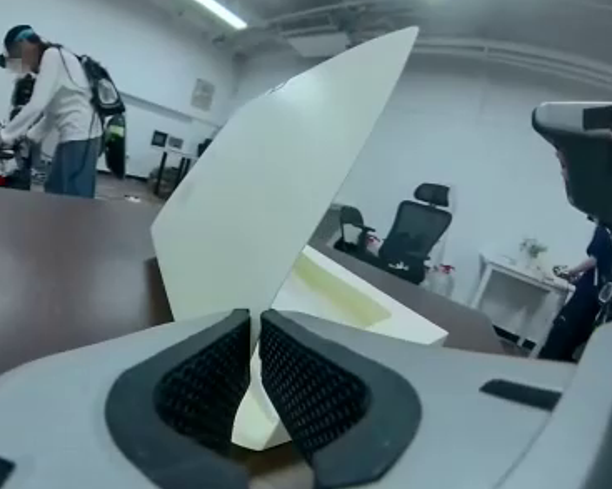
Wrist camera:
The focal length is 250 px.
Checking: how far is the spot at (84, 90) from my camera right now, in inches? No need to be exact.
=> 33 inches
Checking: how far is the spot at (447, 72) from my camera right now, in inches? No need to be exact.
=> 99 inches
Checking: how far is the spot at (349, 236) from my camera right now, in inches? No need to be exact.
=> 98 inches
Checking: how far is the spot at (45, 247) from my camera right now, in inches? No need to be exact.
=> 10 inches
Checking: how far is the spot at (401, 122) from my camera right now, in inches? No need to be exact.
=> 114 inches
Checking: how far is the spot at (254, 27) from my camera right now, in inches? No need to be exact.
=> 121 inches
